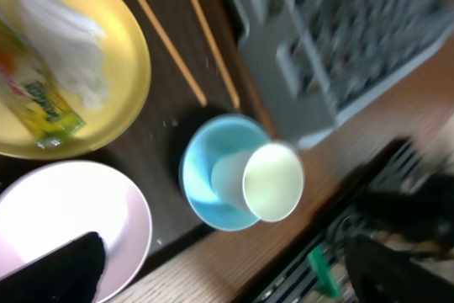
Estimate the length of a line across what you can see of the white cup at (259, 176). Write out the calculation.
True span ≈ 7.8 cm
Edge pixels: (244, 210), (276, 142)
Span in pixels = √((276 − 244)² + (210 − 142)²) = 75 px
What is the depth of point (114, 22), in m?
0.281
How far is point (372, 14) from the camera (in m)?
0.466
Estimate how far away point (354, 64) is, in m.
0.427
